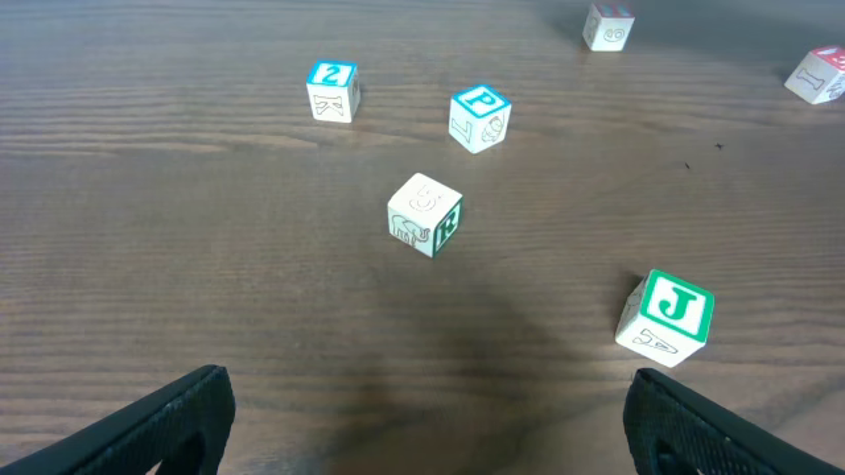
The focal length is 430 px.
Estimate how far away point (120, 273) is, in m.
0.23
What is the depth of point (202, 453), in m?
0.08
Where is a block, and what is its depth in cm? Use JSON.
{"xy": [667, 314], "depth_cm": 19.3}
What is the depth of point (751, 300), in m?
0.23
